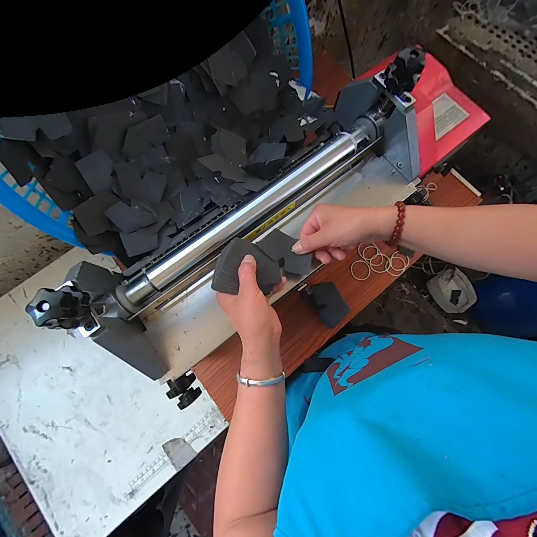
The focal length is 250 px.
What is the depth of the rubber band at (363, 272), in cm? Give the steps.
Opposite edges: (349, 270), (371, 270)
Physical size: about 5.2 cm
Size in the image = 371 - 349 = 22 px
Depth = focal length * physical size / size in the image = 250 * 5.2 / 22 = 59.1 cm
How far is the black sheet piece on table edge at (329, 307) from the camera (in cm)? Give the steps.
Opposite edges: (312, 285), (337, 325)
Physical size: about 10.5 cm
Size in the image = sqrt((337 - 312)^2 + (325 - 285)^2) = 47 px
Depth = focal length * physical size / size in the image = 250 * 10.5 / 47 = 55.9 cm
